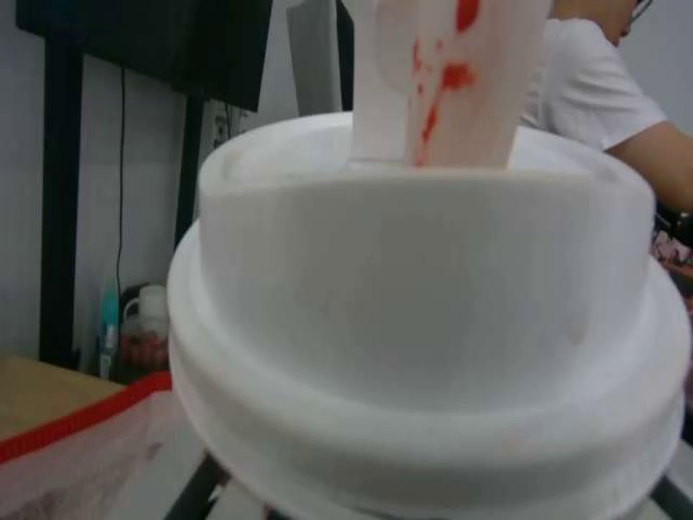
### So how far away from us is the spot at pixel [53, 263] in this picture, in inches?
28.0

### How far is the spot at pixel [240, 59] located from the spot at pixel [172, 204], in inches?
16.2

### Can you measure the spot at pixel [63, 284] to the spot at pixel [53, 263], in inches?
1.4

